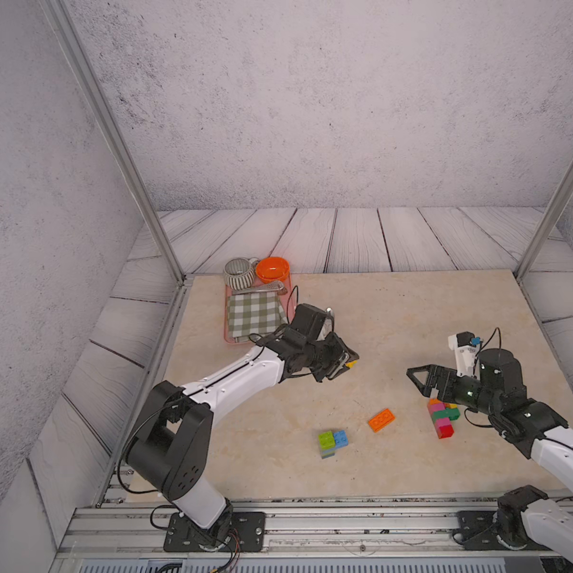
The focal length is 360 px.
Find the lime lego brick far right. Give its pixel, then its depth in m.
(326, 439), 0.803 m
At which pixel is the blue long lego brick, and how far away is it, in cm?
(341, 437), 82.5 cm
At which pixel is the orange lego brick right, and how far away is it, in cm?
(381, 420), 90.2 cm
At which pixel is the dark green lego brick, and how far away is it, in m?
(448, 412), 0.891 m
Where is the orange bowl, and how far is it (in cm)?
(270, 270), 120.6 cm
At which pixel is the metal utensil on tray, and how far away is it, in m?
(277, 287), 1.139 m
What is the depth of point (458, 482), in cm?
81.1
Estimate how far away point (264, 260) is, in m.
1.199
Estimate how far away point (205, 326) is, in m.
1.111
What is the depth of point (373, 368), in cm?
101.5
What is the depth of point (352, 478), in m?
0.818
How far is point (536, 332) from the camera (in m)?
1.082
